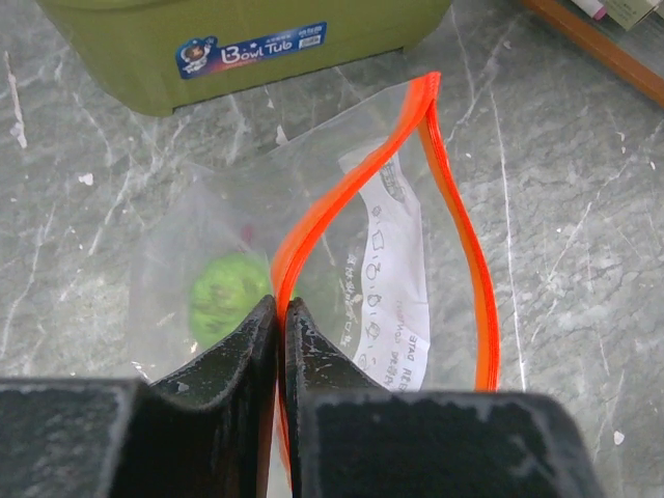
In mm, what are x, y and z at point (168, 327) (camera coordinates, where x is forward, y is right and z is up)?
(358, -135, -64)

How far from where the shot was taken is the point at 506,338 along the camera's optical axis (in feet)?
1.297

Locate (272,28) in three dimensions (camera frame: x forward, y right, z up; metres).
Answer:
(0.329, -0.045, 0.163)

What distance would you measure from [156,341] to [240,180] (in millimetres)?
157

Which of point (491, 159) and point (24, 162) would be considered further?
point (491, 159)

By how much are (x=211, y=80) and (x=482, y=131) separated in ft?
0.860

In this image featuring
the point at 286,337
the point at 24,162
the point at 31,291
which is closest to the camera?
the point at 286,337

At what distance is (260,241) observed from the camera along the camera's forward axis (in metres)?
0.388

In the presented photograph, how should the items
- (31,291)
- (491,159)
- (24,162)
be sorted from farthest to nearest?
(491,159) > (24,162) > (31,291)

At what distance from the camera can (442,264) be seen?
40.6 cm

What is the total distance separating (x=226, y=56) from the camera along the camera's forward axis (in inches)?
13.35

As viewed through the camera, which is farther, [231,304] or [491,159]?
[491,159]

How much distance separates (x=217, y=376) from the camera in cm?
8.1

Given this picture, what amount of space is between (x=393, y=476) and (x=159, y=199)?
0.393 metres

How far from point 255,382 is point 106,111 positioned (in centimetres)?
40.6

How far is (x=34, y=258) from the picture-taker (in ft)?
1.171

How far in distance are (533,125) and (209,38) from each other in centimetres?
32.3

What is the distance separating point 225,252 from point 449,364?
8.35 inches

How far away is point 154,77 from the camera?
336mm

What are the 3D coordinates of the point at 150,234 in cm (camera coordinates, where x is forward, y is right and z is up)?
(37.6, -15.7, 1.2)

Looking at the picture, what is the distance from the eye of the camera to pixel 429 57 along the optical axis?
0.464 m

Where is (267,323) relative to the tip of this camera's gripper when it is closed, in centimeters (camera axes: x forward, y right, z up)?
(-3.4, 0.0, -0.1)

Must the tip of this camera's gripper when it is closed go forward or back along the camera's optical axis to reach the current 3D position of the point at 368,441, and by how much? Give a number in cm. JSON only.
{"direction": "back", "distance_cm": 11.6}

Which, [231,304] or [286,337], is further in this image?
[231,304]

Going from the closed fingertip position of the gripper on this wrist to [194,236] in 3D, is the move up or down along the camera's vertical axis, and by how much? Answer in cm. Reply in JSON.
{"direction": "up", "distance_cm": 3.0}

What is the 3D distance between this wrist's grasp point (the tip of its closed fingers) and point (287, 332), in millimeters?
38

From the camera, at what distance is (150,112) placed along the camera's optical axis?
397 mm
